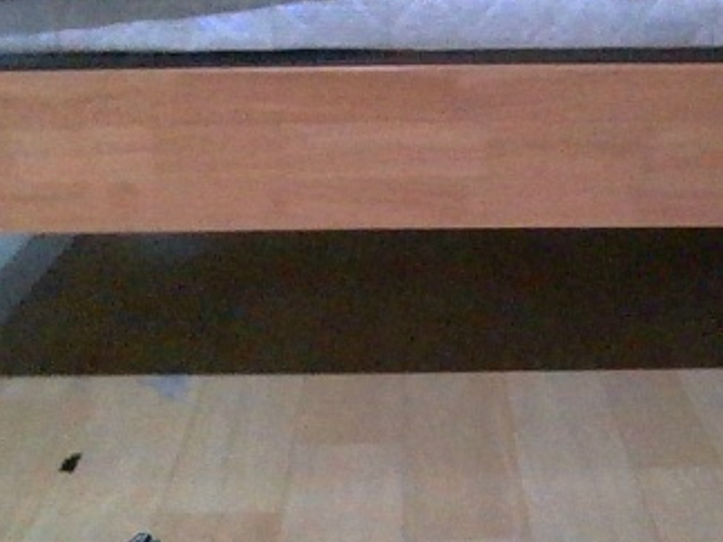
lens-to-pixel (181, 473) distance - 98.6 centimeters
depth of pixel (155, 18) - 90.6 centimeters
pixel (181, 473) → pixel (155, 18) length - 47.1 centimeters
